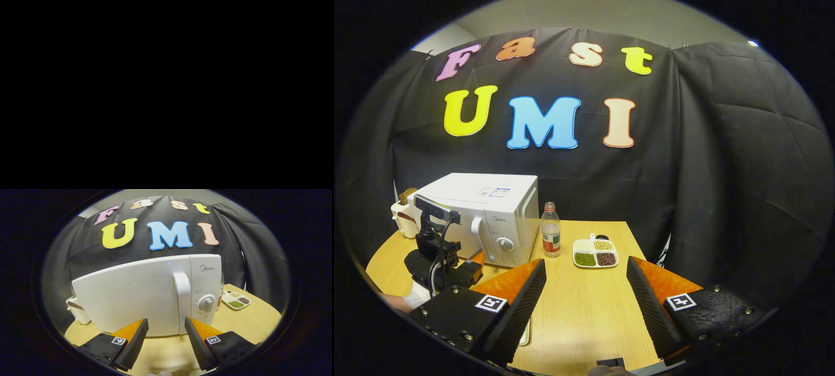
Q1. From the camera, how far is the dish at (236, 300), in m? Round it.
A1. 0.31 meters

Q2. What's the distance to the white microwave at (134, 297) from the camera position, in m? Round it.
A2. 0.16 meters

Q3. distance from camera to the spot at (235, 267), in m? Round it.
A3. 0.64 meters

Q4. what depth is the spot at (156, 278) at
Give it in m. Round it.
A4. 0.15 meters

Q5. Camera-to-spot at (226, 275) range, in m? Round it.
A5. 0.66 meters

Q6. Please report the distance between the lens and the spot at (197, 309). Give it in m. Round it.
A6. 0.18 meters

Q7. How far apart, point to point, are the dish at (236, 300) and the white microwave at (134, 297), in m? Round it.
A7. 0.46 meters

